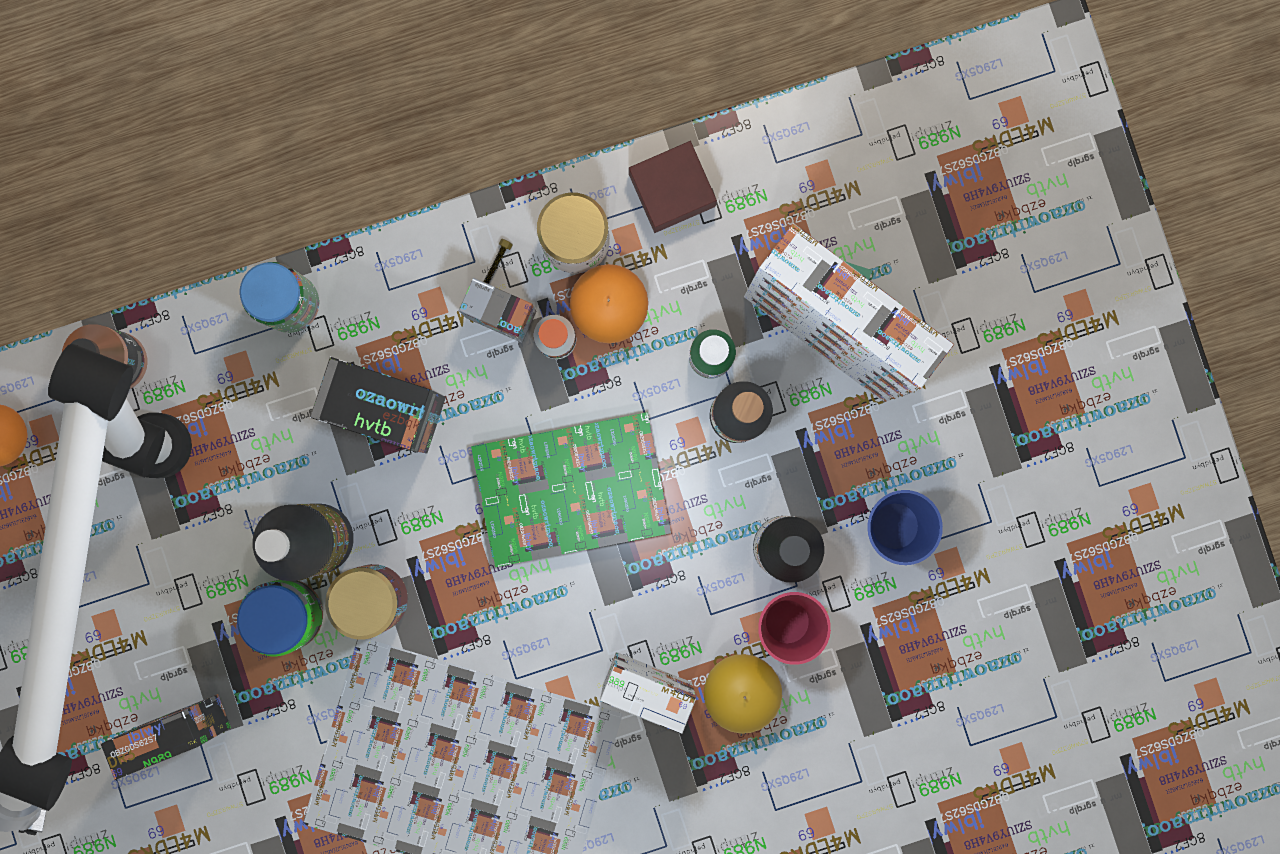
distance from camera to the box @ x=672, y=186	7.5 ft
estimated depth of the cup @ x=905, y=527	7.6 ft
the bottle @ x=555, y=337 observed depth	7.4 ft
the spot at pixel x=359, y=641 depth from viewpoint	7.6 ft
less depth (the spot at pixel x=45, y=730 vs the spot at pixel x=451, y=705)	The spot at pixel x=45, y=730
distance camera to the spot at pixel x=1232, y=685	7.6 ft
